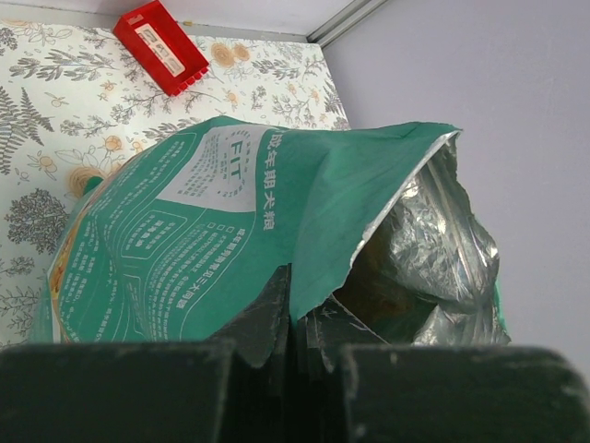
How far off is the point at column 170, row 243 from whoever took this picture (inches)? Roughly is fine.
7 inches
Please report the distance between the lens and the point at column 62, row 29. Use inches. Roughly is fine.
17 inches
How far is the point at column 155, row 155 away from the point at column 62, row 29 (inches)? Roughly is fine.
14 inches
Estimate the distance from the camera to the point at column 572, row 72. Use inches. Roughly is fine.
21 inches
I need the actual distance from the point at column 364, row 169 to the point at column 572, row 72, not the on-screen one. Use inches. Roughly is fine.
23 inches
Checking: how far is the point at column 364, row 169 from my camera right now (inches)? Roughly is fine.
5 inches
